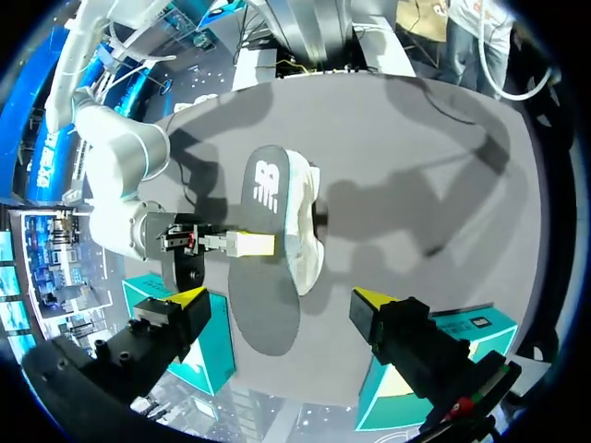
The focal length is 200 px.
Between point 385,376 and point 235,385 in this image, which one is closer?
point 385,376

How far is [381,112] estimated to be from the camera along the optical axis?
37.4 cm

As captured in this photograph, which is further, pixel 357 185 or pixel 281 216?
pixel 357 185

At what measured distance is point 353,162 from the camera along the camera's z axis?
398 millimetres

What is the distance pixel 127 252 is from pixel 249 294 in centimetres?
20.4

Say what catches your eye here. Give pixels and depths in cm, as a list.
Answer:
- insole (269,305): 21.3 cm
- shoe (304,222): 33.0 cm

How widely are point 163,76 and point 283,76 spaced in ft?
7.610

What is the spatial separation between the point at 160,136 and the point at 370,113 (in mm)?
457

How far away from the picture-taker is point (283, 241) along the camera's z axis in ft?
0.687

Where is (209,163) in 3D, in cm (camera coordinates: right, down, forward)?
(-22.4, -16.1, 50.5)

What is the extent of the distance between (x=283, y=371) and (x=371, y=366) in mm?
251

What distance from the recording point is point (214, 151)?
0.499 meters

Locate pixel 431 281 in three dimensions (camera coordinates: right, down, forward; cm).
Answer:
(32.6, 13.7, 34.3)

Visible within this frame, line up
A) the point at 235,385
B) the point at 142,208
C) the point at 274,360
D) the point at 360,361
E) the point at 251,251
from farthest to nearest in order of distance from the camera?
the point at 235,385, the point at 274,360, the point at 360,361, the point at 142,208, the point at 251,251

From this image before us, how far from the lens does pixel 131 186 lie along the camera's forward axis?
9.86 inches

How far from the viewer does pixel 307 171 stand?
0.351 metres

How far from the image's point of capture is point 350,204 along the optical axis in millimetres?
401

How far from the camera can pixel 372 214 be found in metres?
0.387
